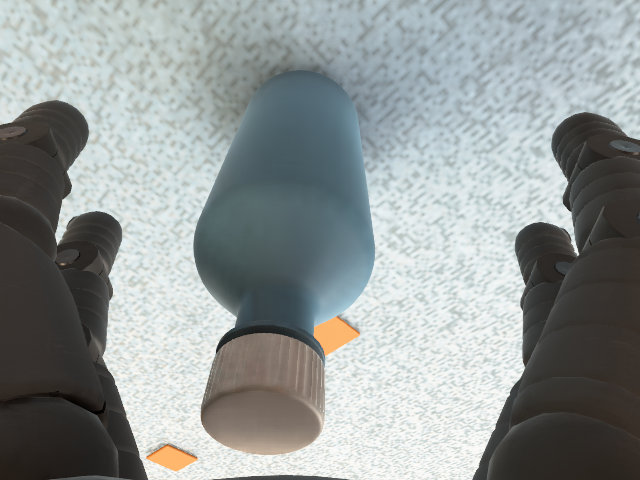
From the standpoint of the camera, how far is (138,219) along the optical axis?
25.4cm

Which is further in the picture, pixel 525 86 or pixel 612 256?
pixel 525 86

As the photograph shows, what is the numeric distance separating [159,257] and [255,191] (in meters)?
0.18

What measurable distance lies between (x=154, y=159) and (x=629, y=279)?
22.0 centimetres

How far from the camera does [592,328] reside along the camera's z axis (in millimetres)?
55

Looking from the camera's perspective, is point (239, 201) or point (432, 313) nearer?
point (239, 201)

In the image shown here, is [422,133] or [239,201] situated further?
[422,133]

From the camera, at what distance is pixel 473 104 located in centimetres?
21.0

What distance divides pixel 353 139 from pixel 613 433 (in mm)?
135

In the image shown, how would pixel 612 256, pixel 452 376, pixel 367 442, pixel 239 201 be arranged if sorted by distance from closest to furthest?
pixel 612 256
pixel 239 201
pixel 452 376
pixel 367 442

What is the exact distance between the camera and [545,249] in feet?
0.43

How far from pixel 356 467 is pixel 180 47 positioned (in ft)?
1.31

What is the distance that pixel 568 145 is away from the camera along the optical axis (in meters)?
0.11

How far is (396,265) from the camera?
27.2cm

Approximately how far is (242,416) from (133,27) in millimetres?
179

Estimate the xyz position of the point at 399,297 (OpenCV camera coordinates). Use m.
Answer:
(0.053, 0.038, 0.288)

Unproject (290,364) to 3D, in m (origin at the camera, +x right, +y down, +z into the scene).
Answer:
(-0.006, 0.025, 0.089)

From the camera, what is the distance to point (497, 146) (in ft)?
0.73

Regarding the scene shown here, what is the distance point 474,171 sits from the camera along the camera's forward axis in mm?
231

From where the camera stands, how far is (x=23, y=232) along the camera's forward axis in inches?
2.96

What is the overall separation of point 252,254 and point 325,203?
0.02 m

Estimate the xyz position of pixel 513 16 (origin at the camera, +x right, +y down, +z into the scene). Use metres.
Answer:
(0.083, -0.096, 0.187)

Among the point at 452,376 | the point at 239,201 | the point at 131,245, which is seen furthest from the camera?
the point at 452,376
